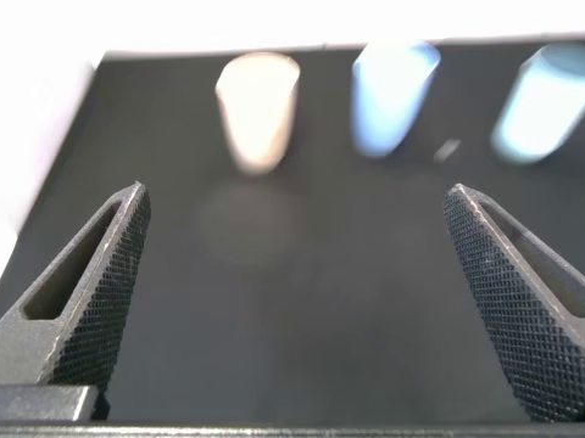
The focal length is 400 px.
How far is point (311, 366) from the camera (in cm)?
30.7
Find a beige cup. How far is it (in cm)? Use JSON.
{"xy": [257, 107], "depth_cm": 38.7}
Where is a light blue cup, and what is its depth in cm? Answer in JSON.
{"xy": [393, 97], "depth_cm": 40.6}
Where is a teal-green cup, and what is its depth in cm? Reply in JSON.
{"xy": [551, 100], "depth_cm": 39.3}
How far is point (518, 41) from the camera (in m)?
0.655
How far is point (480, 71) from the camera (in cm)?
59.5
